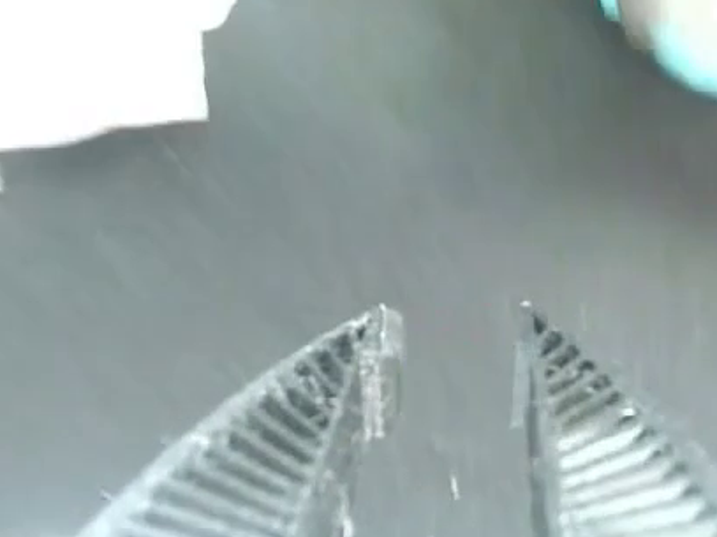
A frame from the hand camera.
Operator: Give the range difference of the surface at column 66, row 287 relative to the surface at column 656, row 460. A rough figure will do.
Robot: The surface at column 66, row 287 is 0.11 m farther back.
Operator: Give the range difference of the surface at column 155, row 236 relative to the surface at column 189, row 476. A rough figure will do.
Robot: The surface at column 155, row 236 is 0.11 m farther back.
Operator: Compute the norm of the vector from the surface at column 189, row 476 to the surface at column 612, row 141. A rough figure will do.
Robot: Straight line: 0.15 m.
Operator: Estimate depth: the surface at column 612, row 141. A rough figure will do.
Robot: Roughly 0.20 m.
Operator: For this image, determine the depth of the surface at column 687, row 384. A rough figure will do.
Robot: Maybe 0.20 m.
